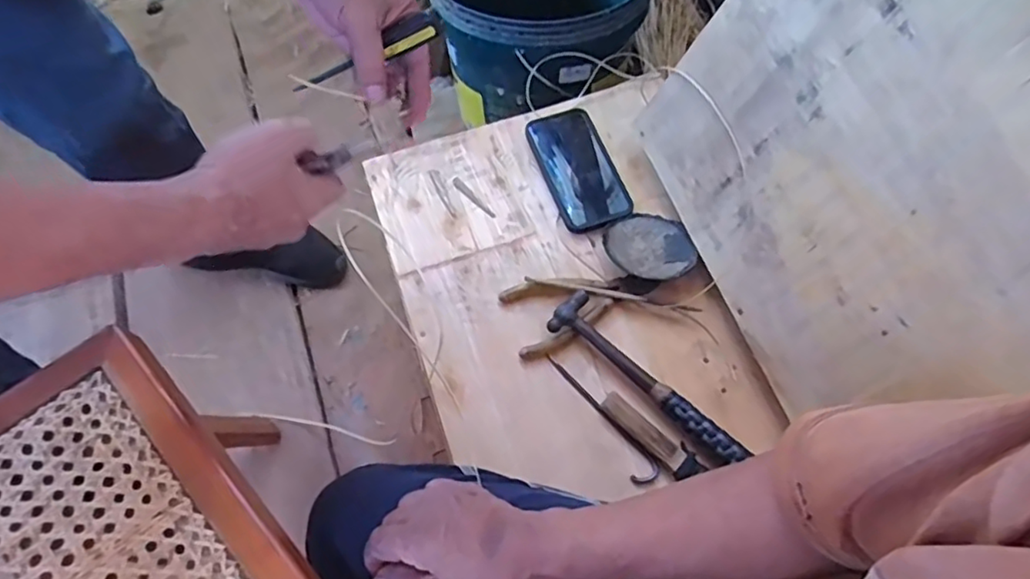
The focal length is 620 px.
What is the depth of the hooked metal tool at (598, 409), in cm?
60.9
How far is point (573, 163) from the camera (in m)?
0.717
